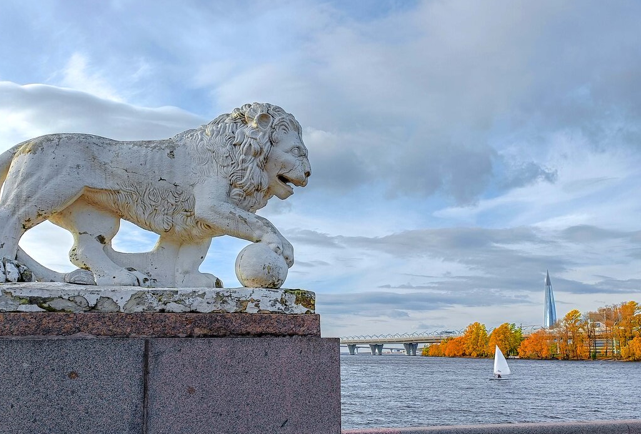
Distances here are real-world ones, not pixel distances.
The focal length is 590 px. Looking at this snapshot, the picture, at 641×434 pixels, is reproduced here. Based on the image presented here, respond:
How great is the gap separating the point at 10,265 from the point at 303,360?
6.39ft

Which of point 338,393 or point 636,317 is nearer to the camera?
point 338,393

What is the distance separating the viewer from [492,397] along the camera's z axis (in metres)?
30.1

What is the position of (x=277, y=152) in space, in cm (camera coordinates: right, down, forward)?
(-33, -48, 440)

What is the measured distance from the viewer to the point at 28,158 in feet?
13.1

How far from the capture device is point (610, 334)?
67778 millimetres

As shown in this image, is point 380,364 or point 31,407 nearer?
point 31,407

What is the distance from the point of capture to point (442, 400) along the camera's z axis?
2735 cm

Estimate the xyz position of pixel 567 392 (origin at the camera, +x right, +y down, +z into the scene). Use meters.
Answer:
(13.25, 9.42, 31.95)

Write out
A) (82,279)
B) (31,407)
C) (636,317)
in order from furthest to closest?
(636,317) → (82,279) → (31,407)

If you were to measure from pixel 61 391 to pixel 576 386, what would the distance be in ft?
124

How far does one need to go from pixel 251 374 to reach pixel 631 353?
2827 inches

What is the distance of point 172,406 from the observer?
3377 millimetres

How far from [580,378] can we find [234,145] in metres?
45.5

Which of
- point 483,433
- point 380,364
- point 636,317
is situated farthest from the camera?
point 380,364

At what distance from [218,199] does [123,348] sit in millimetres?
1246

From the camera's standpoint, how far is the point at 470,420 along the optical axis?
2035cm

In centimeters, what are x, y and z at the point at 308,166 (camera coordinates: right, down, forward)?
(-9, -39, 449)

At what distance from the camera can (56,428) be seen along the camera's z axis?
3217 mm

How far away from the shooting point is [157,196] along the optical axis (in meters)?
4.19

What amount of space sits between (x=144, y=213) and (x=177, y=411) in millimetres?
1468

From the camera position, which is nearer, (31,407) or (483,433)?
(31,407)

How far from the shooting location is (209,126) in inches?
174
